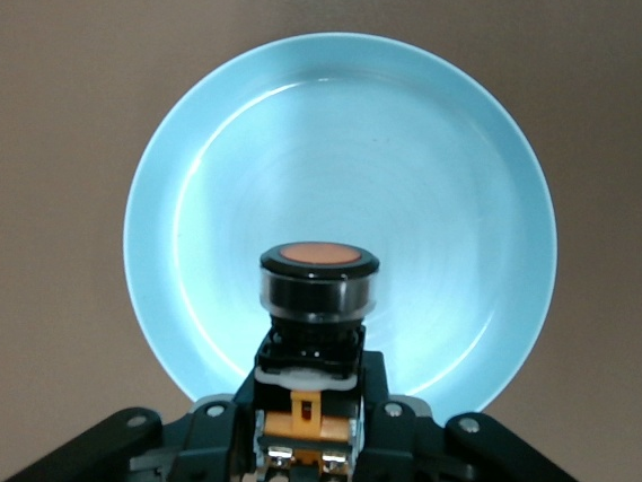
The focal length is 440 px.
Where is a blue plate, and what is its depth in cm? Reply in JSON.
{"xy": [354, 139], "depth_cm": 19.0}
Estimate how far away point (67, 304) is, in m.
0.216
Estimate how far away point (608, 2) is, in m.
0.185
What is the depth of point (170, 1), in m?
0.195
